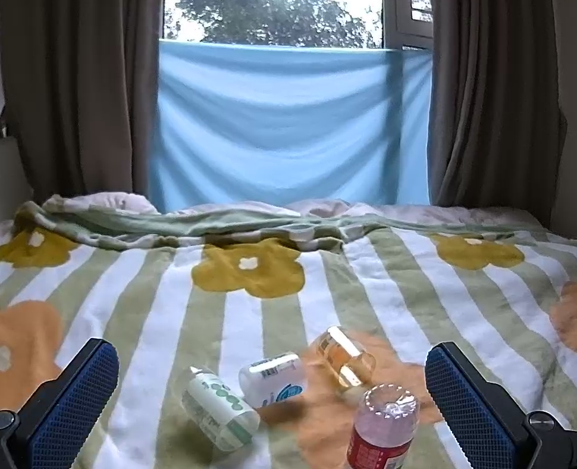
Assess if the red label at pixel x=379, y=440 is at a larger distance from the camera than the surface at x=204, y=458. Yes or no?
no
